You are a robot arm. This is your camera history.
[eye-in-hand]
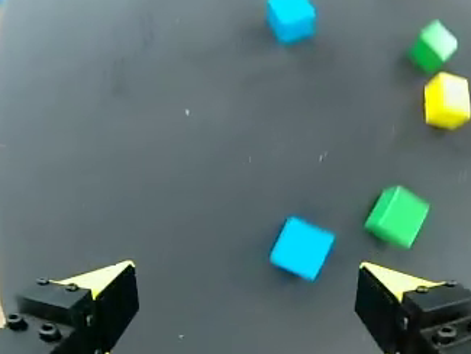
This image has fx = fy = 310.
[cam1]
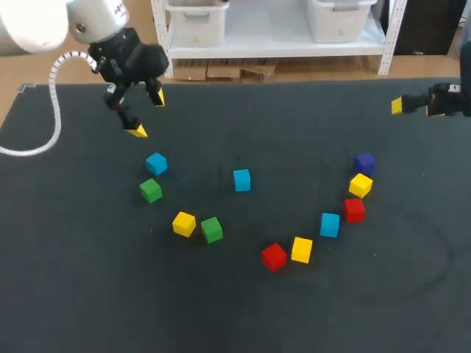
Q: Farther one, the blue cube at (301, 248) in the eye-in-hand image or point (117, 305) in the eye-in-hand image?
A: The blue cube at (301, 248) in the eye-in-hand image.
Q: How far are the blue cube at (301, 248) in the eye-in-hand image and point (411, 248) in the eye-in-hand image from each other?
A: 9.7 centimeters.
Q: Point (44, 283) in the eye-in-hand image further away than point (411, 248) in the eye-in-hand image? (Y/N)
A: N.
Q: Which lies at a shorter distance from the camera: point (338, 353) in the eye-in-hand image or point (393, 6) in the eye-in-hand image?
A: Point (338, 353) in the eye-in-hand image.
